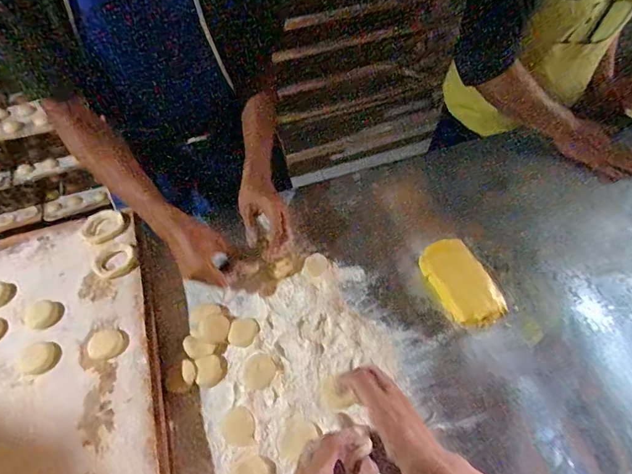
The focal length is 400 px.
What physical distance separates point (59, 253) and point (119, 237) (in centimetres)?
9.5

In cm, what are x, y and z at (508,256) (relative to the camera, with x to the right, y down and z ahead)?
(32.3, 3.3, 66.0)

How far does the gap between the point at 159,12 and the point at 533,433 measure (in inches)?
31.21

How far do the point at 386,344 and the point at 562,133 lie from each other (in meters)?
0.519

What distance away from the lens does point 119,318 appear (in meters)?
0.586

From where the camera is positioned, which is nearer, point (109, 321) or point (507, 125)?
point (109, 321)

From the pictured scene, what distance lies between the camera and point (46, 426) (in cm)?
50.3

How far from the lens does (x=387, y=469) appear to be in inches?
15.98

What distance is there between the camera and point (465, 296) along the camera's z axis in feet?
1.986

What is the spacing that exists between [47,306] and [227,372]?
282mm

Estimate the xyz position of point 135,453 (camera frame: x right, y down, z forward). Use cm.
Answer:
(-21.4, 25.8, 48.2)

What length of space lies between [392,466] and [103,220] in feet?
1.911

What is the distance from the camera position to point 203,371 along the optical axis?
1.893 ft

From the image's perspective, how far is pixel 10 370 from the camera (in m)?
0.544

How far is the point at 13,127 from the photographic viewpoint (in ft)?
4.951

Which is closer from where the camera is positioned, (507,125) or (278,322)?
(278,322)

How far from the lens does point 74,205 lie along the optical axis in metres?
1.808

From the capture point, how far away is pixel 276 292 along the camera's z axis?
2.144 ft

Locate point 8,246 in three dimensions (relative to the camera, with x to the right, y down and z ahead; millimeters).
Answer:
(-508, 15, 677)

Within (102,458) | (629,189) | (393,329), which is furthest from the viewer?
(629,189)

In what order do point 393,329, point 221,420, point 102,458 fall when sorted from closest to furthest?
1. point 102,458
2. point 221,420
3. point 393,329

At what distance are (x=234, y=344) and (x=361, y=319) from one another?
19.5 cm
